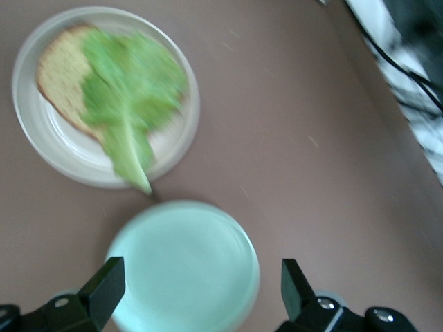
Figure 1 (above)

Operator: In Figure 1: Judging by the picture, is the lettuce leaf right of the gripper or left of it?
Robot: left
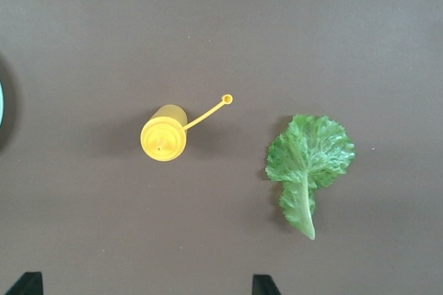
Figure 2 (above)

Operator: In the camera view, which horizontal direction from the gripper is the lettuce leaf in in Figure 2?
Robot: right
